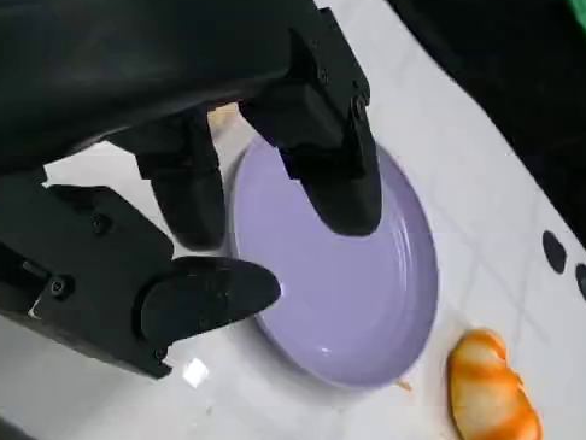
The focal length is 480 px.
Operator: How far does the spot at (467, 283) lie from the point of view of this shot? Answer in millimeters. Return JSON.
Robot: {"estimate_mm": 446}
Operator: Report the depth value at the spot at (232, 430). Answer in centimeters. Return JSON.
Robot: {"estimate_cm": 26.3}
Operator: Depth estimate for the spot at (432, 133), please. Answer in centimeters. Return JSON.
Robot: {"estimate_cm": 49.0}
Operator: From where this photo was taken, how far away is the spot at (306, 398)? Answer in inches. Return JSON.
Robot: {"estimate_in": 11.8}
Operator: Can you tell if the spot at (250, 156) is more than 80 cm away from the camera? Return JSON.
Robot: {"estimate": false}
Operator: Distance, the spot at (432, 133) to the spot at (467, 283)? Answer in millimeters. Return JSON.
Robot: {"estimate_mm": 158}
